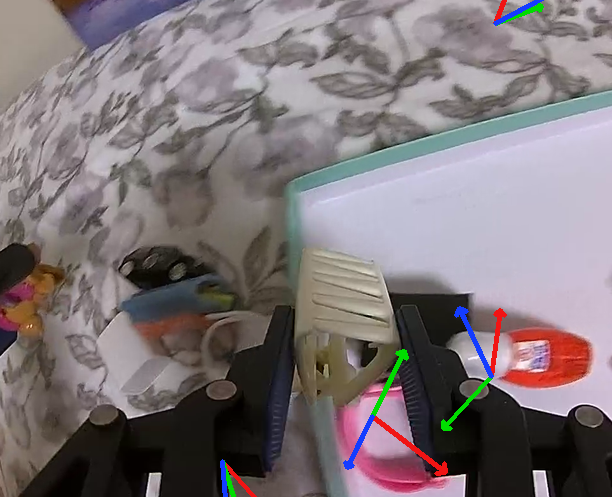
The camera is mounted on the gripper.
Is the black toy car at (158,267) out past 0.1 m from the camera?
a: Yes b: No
a: Yes
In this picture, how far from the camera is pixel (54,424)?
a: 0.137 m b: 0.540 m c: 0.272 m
c: 0.272 m
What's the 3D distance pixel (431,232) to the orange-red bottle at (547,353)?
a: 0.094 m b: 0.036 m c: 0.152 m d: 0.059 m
a: 0.094 m
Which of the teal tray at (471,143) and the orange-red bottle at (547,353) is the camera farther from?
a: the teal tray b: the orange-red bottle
a: the teal tray
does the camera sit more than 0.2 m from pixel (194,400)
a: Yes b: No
b: No
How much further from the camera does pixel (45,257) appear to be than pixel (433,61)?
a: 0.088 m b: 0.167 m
a: 0.088 m
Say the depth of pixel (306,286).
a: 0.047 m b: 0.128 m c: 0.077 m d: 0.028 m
b: 0.128 m
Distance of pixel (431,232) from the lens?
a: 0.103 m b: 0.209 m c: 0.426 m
b: 0.209 m
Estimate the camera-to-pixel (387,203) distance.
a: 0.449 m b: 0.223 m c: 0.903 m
b: 0.223 m
